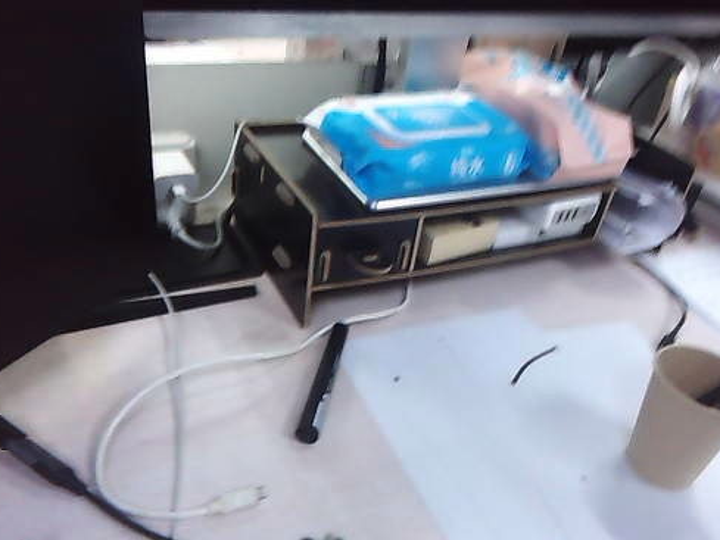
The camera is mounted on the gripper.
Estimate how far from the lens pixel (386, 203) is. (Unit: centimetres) 59.0 cm
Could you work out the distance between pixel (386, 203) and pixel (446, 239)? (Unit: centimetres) 8.9 cm
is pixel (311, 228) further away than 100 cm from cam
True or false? false
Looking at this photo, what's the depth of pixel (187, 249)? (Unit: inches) 27.5 in
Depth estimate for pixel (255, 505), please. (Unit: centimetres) 45.1 cm
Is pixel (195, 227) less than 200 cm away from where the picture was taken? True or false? true
